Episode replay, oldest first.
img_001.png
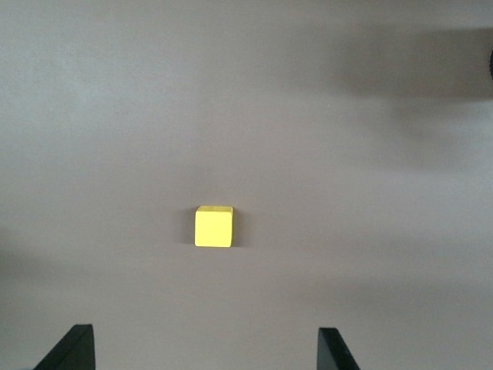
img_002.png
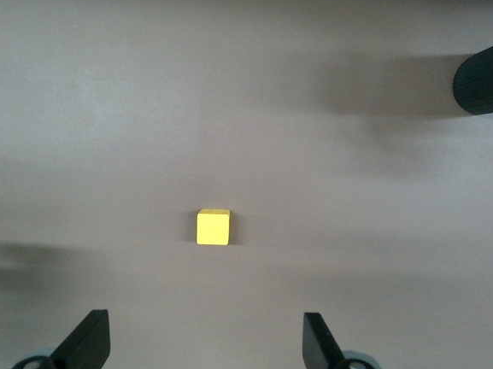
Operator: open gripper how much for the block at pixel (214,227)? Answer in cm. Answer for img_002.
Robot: 5.3 cm.
